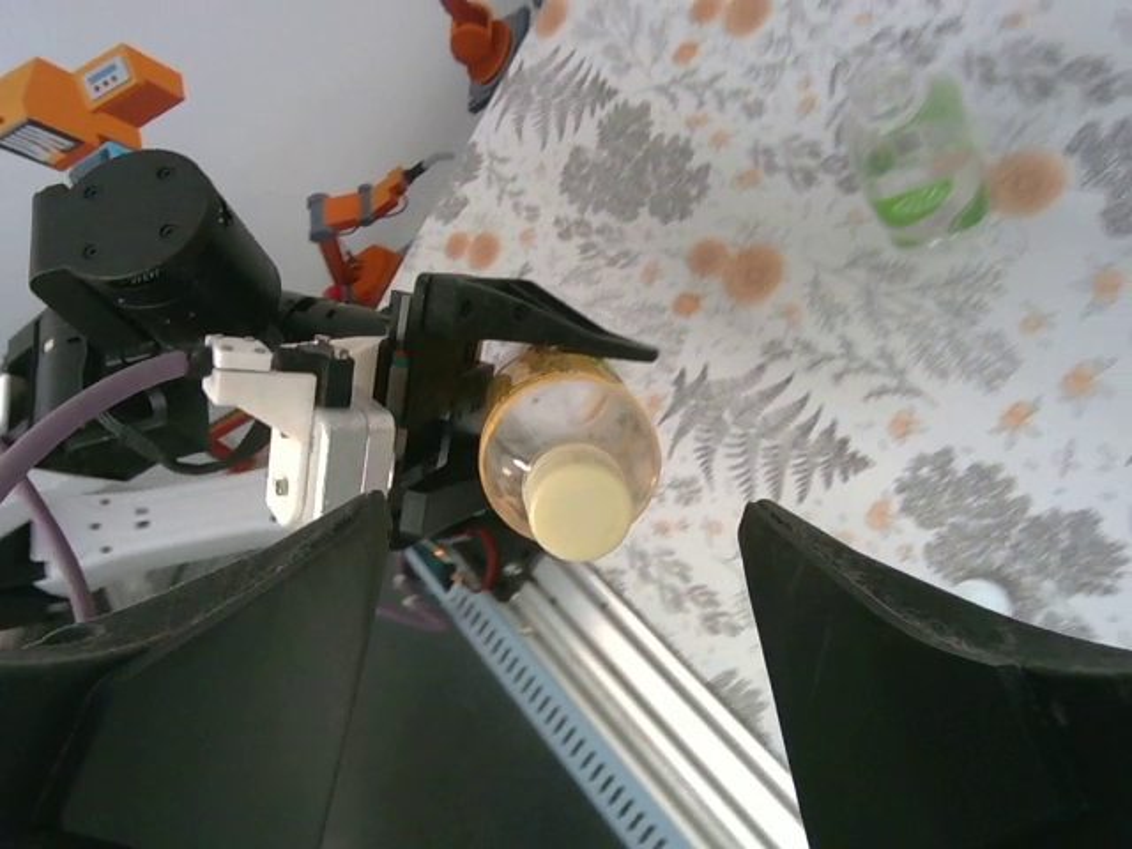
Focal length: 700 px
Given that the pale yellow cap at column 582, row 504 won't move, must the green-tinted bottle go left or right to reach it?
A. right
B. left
B
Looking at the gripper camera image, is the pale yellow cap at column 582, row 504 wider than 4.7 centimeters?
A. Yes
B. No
B
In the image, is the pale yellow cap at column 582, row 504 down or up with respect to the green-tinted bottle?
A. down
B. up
A
